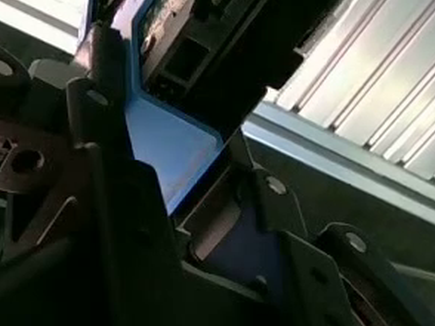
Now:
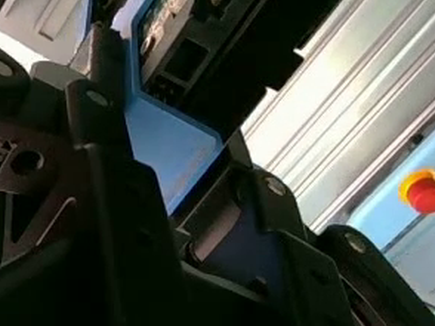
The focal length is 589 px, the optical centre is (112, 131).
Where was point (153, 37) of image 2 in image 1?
moved
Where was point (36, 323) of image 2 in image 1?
on the gripper
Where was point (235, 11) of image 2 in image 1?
moved
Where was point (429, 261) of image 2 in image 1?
out of view
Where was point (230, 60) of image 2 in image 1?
moved
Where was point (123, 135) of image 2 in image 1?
on the gripper
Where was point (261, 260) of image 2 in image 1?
on the gripper
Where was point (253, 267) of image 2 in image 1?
on the gripper
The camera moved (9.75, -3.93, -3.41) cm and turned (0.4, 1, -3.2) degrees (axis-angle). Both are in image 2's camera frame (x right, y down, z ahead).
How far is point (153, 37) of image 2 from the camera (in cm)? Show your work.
In image 1: it moved, so can't triangulate
Depth ≈ 15.0 cm
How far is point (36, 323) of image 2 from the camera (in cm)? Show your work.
In image 1: it moves with the camera, so can't triangulate
Depth ≈ 7.3 cm
